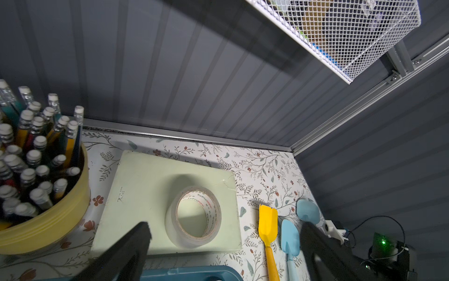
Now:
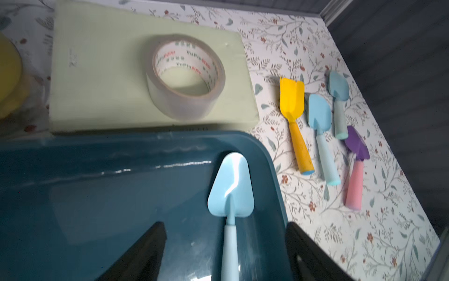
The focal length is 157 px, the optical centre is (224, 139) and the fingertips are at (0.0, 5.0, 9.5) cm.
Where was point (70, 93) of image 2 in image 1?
[112, 223]
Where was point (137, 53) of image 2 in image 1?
[164, 189]
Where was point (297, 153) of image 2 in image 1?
[271, 279]
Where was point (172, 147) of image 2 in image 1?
[177, 277]
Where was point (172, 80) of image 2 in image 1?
[183, 208]
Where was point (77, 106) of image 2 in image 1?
[113, 234]
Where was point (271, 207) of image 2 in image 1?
out of view
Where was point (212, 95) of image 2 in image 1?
[211, 236]
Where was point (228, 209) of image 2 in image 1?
out of view
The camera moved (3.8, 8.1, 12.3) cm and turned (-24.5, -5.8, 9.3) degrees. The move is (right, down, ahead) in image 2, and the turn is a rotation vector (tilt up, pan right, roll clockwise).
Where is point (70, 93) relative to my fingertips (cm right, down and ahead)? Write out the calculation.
Match in image 1: (112, 223)
Lens distortion: small
Without the rotation = (112, 223) rotated by (24.5, 5.8, -9.3) degrees = (154, 159)
Parallax in x = 154 - 70 = 84 px
Pixels from centre = 154 - 224 = -70 px
Depth = (focal length × move right - pixels from centre × move ahead) / parallax = (157 × 3.8 - (-70) × 12.3) / 84 = (596.6 - (-861)) / 84 = 1457.6 / 84 = 17.4 cm
Right of the camera ≈ -17.0 cm
Down from the camera ≈ -4.8 cm
From the fingertips = (right, down, depth) - fingertips = (-17.0, -4.8, 17.4) - (0.0, 5.0, 9.5) = (-17.0, -9.8, 7.9) cm
If I closed now, would that point be between the fingertips? no
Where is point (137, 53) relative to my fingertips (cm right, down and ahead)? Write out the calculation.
Match in image 1: (164, 189)
Lens distortion: small, but non-square pixels can throw off triangulation
Depth by eye ≈ 22.3 cm
Right of the camera ≈ -12.3 cm
Down from the camera ≈ -11.5 cm
From the fingertips = (right, down, depth) - fingertips = (-12.3, -11.5, 22.3) - (0.0, 5.0, 9.5) = (-12.3, -16.5, 12.8) cm
If I closed now, would that point be between the fingertips? no
